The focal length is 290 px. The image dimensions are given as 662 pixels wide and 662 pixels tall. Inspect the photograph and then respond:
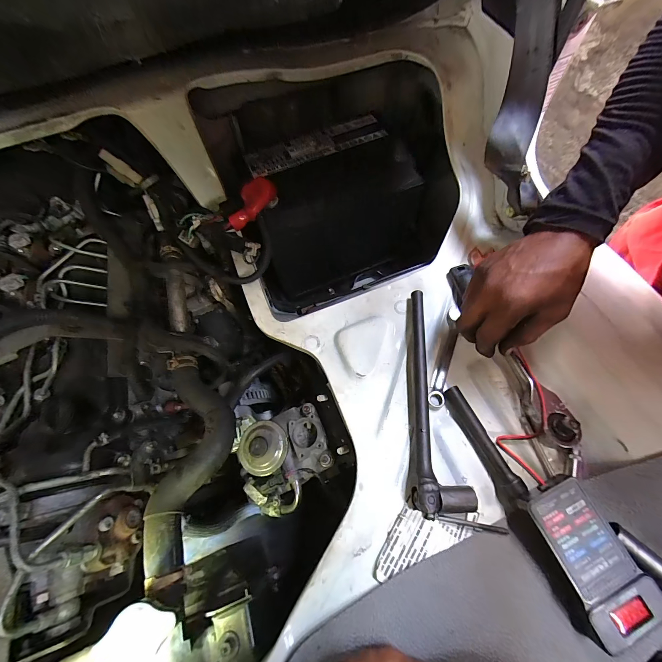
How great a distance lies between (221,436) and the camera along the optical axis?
1.160ft

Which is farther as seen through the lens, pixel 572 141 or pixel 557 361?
pixel 572 141

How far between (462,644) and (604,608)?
0.12m

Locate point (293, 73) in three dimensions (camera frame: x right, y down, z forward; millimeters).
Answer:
(-48, -328, 368)

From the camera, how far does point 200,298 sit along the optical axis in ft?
1.62

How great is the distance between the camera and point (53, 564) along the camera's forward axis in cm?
27.0

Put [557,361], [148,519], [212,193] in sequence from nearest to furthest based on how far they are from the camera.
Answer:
1. [148,519]
2. [557,361]
3. [212,193]

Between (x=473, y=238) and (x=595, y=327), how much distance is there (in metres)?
0.19

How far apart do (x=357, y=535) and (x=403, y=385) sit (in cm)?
16.2

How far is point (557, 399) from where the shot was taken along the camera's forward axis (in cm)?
31.4

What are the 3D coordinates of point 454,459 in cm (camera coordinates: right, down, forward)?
(13.4, 13.9, 31.3)

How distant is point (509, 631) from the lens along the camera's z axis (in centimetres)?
25.0

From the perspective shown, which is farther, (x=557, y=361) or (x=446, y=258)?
(x=446, y=258)

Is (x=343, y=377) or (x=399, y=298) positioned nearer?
(x=343, y=377)

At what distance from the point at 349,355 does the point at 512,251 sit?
0.678 feet

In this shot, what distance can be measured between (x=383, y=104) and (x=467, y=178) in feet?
0.92

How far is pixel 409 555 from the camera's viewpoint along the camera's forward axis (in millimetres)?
273

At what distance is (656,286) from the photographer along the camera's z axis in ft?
1.20

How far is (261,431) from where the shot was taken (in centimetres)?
36.8

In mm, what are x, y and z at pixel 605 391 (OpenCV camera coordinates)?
(301, 67, 317)

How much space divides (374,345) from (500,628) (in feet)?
0.94

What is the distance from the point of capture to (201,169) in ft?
1.32

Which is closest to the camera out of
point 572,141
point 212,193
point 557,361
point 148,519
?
point 148,519
